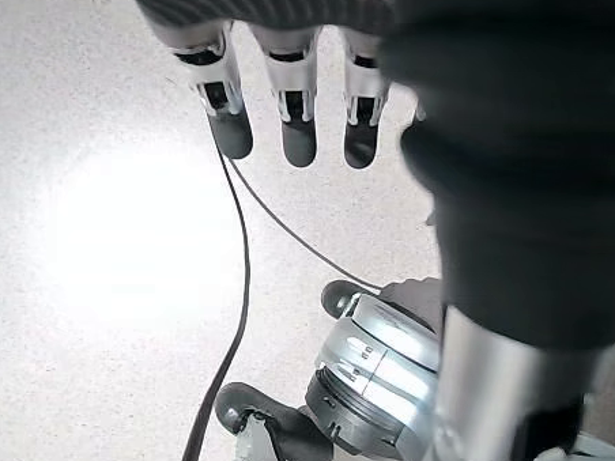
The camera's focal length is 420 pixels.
**How far does the camera sit from the spot at pixel <334, 116> (millimeters)? Roughly is fine.**
635 mm, roughly.

**Could you estimate how far the spot at pixel <261, 98> is from the camera (millimeters)? Roughly is fine.**
About 639 mm.

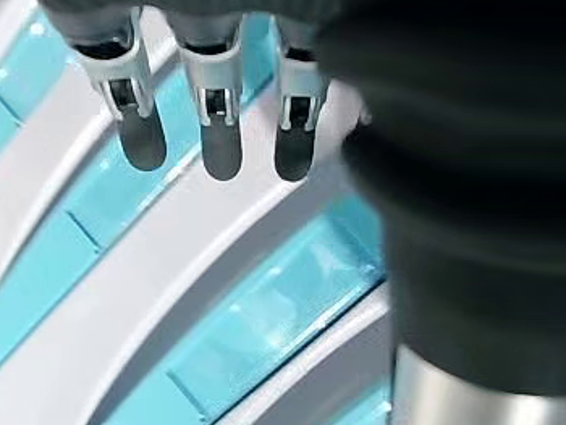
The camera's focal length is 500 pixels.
**How far does the camera sit from the spot at pixel <256, 125> (millimeters)? Roughly is fine.**
241 mm, roughly.

**Could you estimate how far the spot at pixel <89, 105> is from the camera (millimeters)? Roughly is fine.**
About 289 mm.

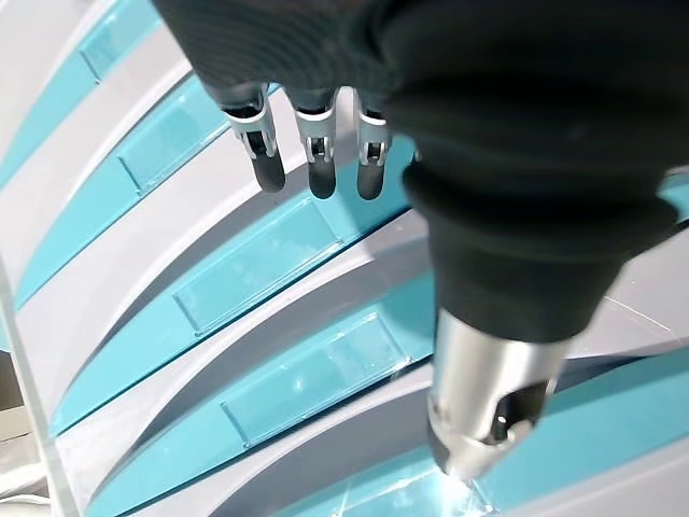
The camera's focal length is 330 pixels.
**How far does the camera sit from the spot at pixel <80, 27> (millimeters)? Roughly is fine.**
265 mm, roughly.

**Could you estimate how far the spot at pixel <72, 408> is from the camera (millimeters)? Roughly is fine.**
About 225 mm.

